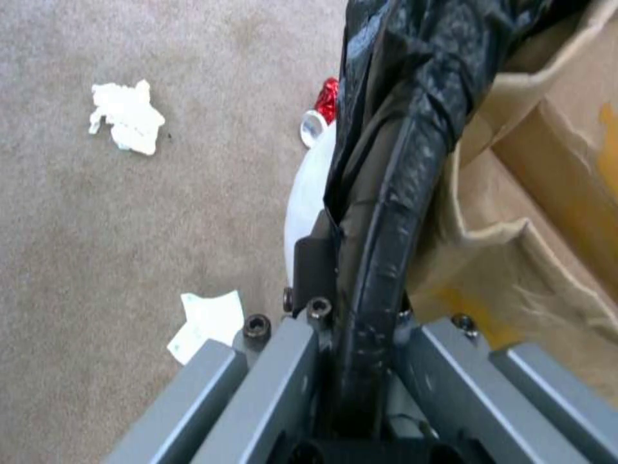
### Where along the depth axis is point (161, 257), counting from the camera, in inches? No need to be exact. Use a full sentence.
Seen from the camera, point (161, 257) lies at a depth of 17 in.

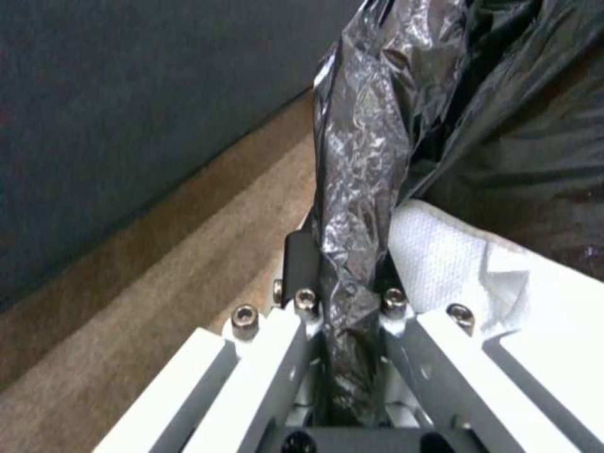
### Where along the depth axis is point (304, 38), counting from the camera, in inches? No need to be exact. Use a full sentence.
Seen from the camera, point (304, 38) lies at a depth of 13 in.

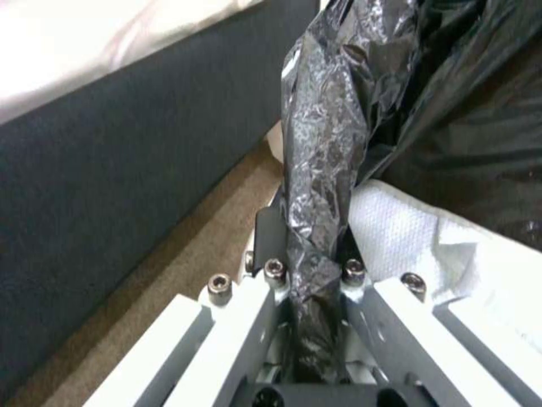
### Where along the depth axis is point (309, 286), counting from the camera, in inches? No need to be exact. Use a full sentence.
Seen from the camera, point (309, 286) lies at a depth of 4 in.

